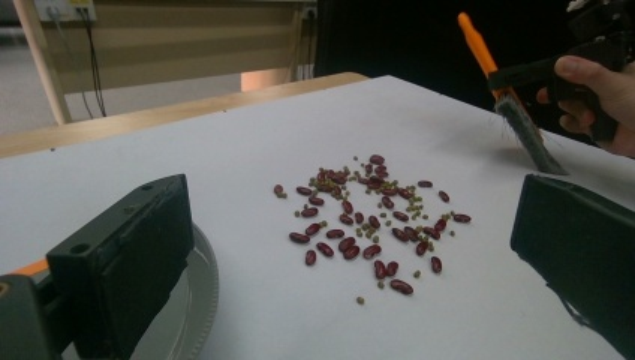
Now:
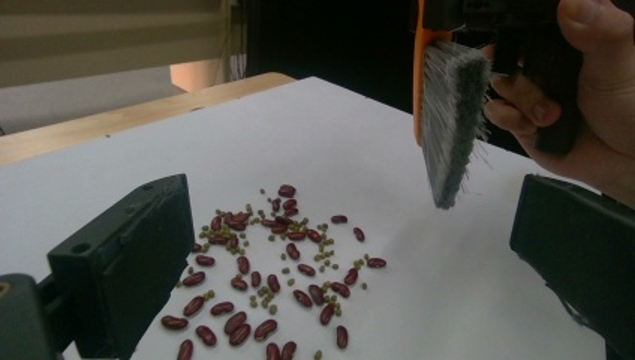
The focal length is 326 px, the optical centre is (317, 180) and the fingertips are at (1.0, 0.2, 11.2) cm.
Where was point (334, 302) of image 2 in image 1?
[427, 240]
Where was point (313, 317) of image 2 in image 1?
[410, 249]
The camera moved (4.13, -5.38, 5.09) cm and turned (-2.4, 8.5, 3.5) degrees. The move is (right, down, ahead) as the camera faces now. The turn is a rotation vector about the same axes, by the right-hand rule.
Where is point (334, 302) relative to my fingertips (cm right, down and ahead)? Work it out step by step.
Match in image 1: (427, 240)
Lens distortion: small
With the camera's turn undone = (427, 240) rotated by (2.4, -8.5, -3.5) degrees = (378, 219)
Disparity in y = 219 - 302 = -83 px
Pixels from centre = 219 - 180 = 39 px
Depth = (focal length · move down - pixels from centre · move ahead) / disparity = (326 · (-5.38) - 39 · 5.09) / (-83) = (-1753.88 - 198.51) / (-83) = -1952.39 / (-83) = 23.5 cm
Right of the camera = (x - centre x) · depth / focal length = (334 - 317) · 23.5 / 326 = 1.2 cm
Down from the camera = (y - centre y) · depth / focal length = (302 - 180) · 23.5 / 326 = 8.8 cm
From the fingertips = (right, down, depth) - fingertips = (1.2, 8.8, 23.5) - (1.0, 0.2, 11.2) = (0.2, 8.6, 12.3) cm
Is that point where the fingertips would close? no
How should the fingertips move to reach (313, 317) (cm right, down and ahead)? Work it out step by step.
Match in image 1: (410, 249)
Lens distortion: small
With the camera's turn undone = (410, 249) rotated by (2.4, -8.5, -3.5) degrees = (362, 229)
Disparity in y = 229 - 317 = -88 px
Pixels from centre = 229 - 180 = 49 px
Depth = (focal length · move down - pixels from centre · move ahead) / disparity = (326 · (-5.38) - 49 · 5.09) / (-88) = (-1753.88 - 249.41) / (-88) = -2003.29 / (-88) = 22.8 cm
Right of the camera = (x - centre x) · depth / focal length = (313 - 317) · 22.8 / 326 = -0.3 cm
Down from the camera = (y - centre y) · depth / focal length = (317 - 180) · 22.8 / 326 = 9.6 cm
From the fingertips = (right, down, depth) - fingertips = (-0.3, 9.6, 22.8) - (1.0, 0.2, 11.2) = (-1.3, 9.4, 11.6) cm
Is that point where the fingertips would close? no
